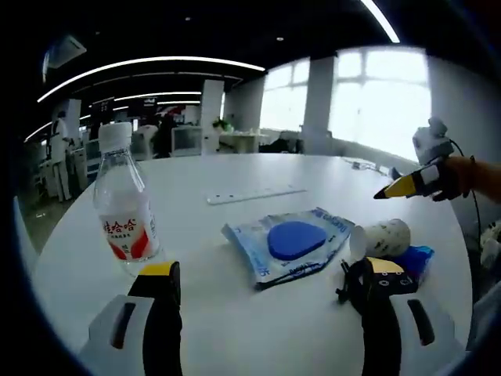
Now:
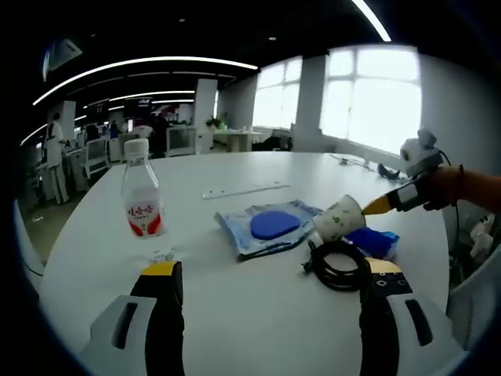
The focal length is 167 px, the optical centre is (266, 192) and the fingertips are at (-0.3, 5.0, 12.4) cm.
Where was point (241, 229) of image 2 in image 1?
[257, 246]
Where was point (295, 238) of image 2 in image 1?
[323, 257]
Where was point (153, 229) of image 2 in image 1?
[139, 252]
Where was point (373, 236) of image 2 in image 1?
[411, 252]
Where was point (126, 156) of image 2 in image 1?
[100, 146]
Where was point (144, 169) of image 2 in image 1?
[125, 167]
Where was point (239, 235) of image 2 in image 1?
[255, 254]
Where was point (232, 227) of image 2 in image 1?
[246, 244]
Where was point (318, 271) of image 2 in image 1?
[355, 299]
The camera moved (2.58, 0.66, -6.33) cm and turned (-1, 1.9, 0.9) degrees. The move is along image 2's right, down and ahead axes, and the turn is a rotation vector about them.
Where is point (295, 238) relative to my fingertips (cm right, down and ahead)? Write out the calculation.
In image 1: (323, 257)
Lens distortion: too large to triangulate
Depth ≈ 29.2 cm
Right of the camera ≈ 5.3 cm
Down from the camera ≈ 8.5 cm
Offset = (right, down, depth) - fingertips = (5.3, 8.5, 29.2) - (-0.3, 5.0, 12.4) = (5.6, 3.5, 16.8) cm
Between the fingers? no
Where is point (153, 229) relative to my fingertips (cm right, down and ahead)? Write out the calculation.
In image 1: (139, 252)
Lens distortion: too large to triangulate
Depth ≈ 16.6 cm
Right of the camera ≈ -13.9 cm
Down from the camera ≈ 4.6 cm
Offset = (right, down, depth) - fingertips = (-13.9, 4.6, 16.6) - (-0.3, 5.0, 12.4) = (-13.6, -0.4, 4.2) cm
Between the fingers? no
